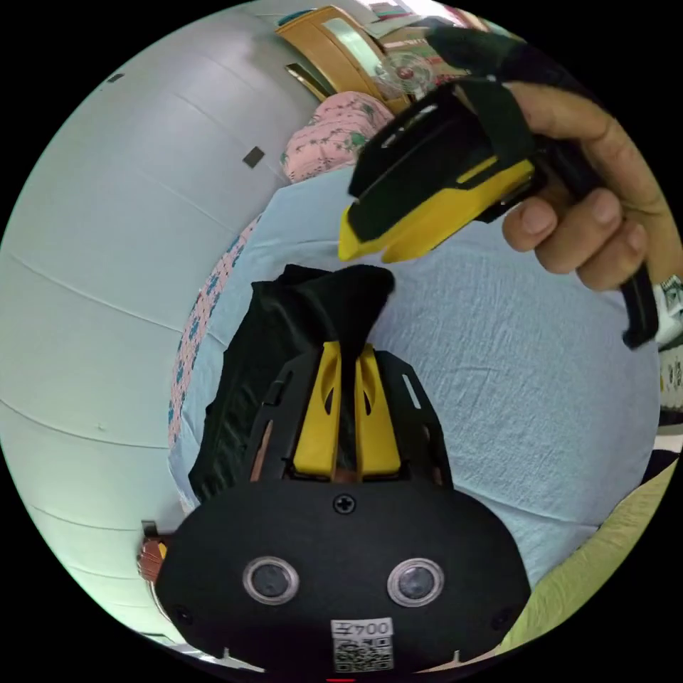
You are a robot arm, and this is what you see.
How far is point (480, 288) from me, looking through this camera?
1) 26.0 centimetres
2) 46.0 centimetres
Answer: 1
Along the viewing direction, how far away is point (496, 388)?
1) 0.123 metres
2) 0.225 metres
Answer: 2
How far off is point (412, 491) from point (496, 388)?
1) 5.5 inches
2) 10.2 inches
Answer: 2
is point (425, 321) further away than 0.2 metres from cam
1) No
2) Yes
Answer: 2
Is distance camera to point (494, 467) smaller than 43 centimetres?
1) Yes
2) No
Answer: 1
